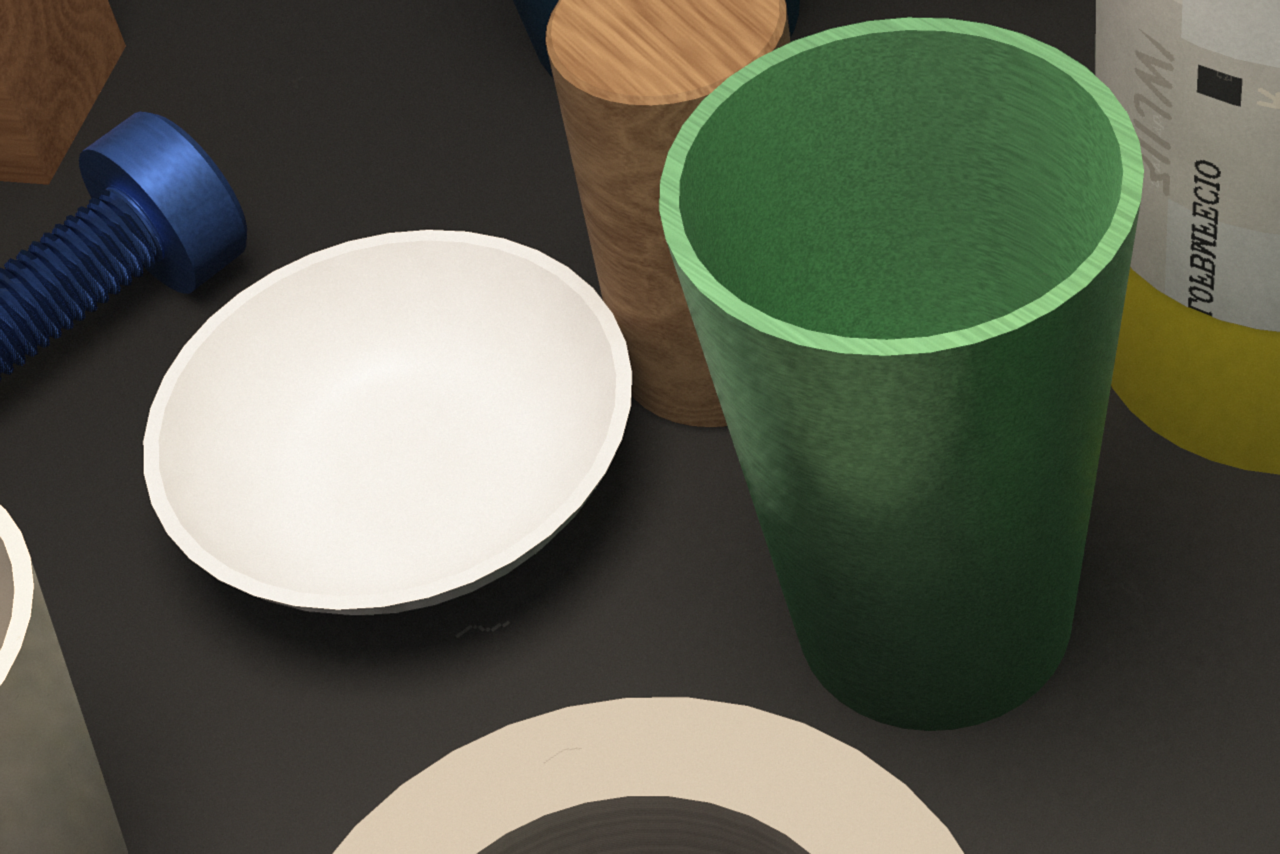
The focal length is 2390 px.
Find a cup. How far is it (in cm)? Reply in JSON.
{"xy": [921, 438], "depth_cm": 35.3}
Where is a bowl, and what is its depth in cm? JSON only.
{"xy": [388, 422], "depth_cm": 49.0}
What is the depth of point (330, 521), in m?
0.475
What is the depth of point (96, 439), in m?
0.504
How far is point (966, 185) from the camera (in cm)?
39.9
